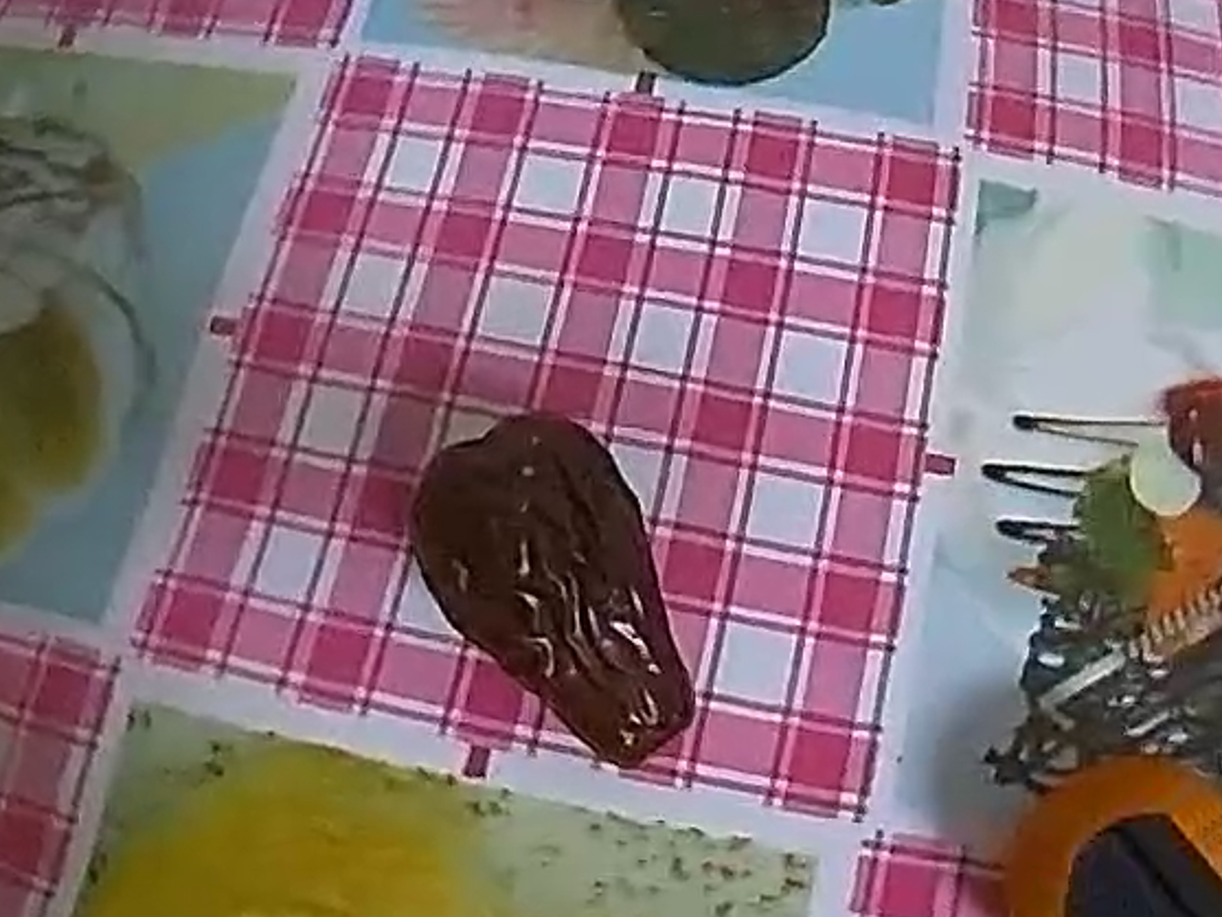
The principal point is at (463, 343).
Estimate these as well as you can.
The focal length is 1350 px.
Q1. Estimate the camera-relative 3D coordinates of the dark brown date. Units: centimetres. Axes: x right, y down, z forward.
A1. [0.5, 1.5, 19.2]

